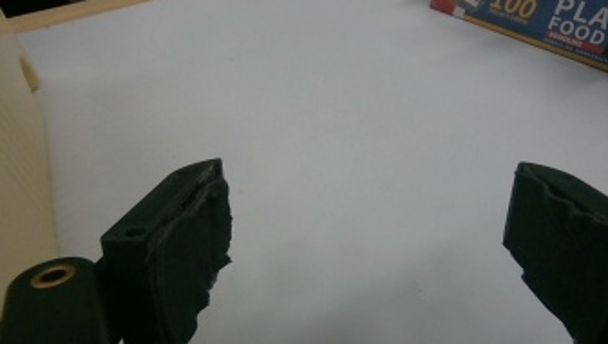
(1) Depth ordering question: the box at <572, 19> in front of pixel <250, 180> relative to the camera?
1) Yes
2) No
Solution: 2
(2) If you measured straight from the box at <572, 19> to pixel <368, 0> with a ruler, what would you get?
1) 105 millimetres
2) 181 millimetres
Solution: 2
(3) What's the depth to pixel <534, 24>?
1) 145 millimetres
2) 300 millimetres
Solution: 2
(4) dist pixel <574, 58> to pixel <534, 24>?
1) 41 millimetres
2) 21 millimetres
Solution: 1
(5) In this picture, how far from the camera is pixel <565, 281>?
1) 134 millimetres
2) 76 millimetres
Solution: 2
